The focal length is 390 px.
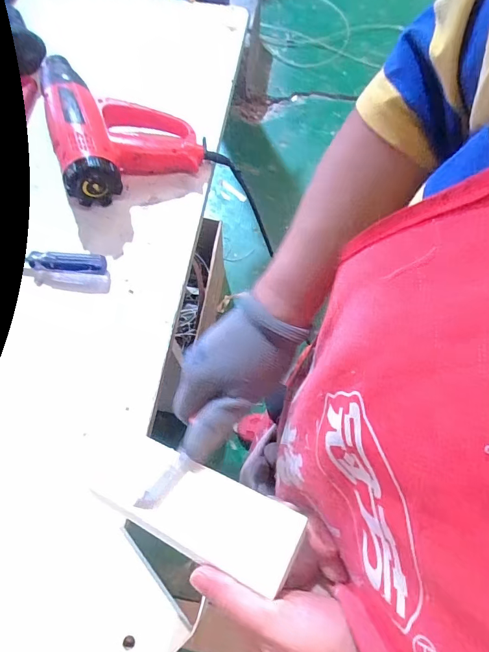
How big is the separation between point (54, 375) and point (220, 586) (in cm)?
33.4

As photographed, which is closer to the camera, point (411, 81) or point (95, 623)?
point (411, 81)

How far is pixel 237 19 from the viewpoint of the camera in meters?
0.670

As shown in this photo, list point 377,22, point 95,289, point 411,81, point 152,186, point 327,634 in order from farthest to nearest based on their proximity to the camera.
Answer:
point 377,22 → point 152,186 → point 95,289 → point 411,81 → point 327,634

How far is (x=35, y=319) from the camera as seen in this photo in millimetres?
540

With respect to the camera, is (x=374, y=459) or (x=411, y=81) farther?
(x=411, y=81)

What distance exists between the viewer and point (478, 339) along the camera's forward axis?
137 millimetres

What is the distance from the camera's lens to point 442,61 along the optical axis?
0.729 ft

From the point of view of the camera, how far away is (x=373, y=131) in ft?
0.851

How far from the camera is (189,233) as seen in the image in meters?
0.525

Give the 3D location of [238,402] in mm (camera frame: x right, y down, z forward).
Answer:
(-4, 52, 270)

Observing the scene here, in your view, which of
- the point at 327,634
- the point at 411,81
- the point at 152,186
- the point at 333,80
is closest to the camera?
the point at 327,634

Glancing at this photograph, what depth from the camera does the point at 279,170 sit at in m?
1.638

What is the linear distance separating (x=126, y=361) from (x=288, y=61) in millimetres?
1950

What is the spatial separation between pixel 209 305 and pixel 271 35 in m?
1.464

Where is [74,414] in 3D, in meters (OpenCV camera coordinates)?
(-0.191, 0.100, 0.442)

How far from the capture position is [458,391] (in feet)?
0.449

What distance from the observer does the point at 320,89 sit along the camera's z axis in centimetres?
185.5

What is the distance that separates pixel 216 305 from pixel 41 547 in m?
0.982

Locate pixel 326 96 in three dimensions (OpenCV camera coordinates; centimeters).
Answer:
(38.4, -107.2, 183.8)

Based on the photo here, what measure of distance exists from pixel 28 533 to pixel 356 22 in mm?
2585

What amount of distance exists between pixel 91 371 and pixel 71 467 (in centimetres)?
10.6

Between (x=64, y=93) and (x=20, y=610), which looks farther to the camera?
(x=64, y=93)
